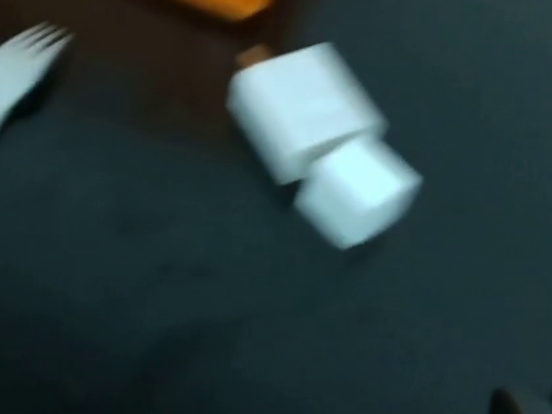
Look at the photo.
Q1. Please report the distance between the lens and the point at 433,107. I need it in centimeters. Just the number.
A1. 41.6

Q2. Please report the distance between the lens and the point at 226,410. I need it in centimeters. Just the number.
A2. 31.5

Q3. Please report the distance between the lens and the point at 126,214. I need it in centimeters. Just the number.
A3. 35.2

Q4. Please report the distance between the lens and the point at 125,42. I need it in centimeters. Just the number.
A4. 40.4

